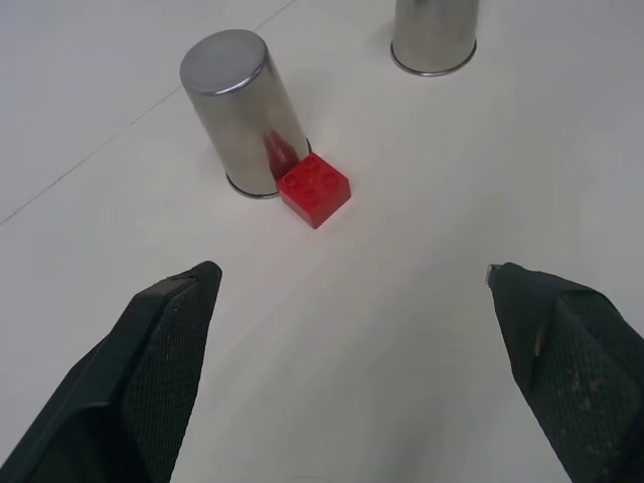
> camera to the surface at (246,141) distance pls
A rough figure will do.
9 in
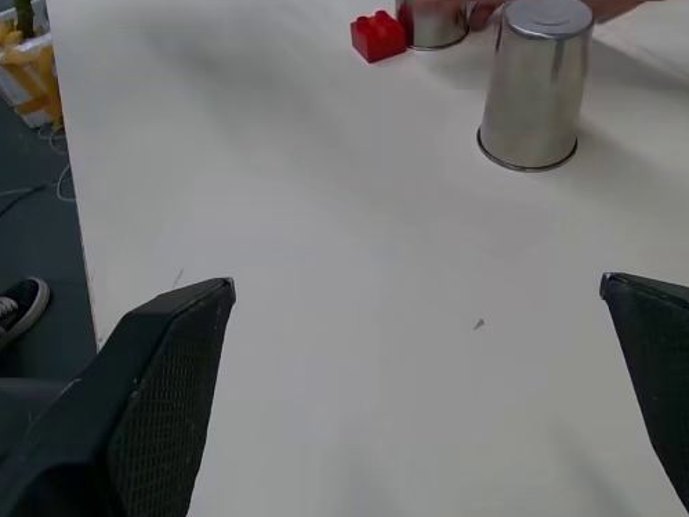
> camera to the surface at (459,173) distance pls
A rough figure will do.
12 in
